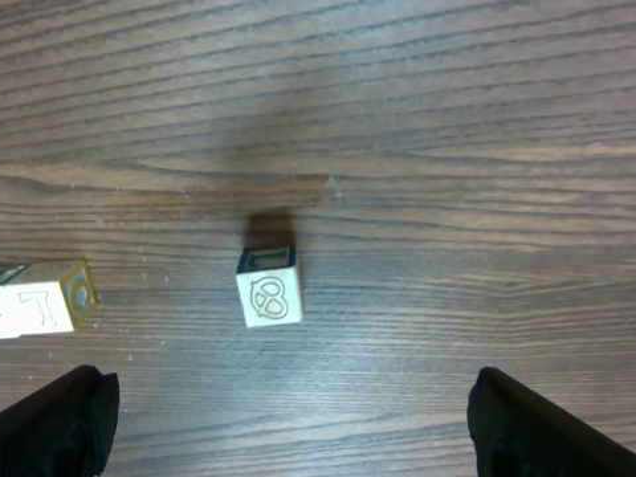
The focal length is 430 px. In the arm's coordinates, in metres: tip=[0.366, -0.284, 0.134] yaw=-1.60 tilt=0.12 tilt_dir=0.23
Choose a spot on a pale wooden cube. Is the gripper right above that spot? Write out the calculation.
Pale wooden cube: pixel (268, 266)
Going straight down, the gripper lands at: (284, 216)
Gap right in the image ≈ -0.007 m
Gap up in the image ≈ -0.018 m
Image right, in the arm's axes = (cos(yaw), sin(yaw)) = (cos(-1.60), sin(-1.60)) = (-0.029, -1.000)
Image up, in the arm's axes = (-sin(yaw), cos(yaw)) = (1.000, -0.029)
Move = gap right * image right + gap up * image up = -0.007 * (-0.029, -1.000) + (-0.018) * (1.000, -0.029) = (-0.018, 0.008) m
New position = tip + move = (0.366, -0.284) + (-0.018, 0.008) = (0.348, -0.276) m
Distance to move = sqrt((-0.018)^2 + 0.008^2) = 0.01970 m
Lined up (within 0.02 m)? 0.01970 < 0.02, so yes
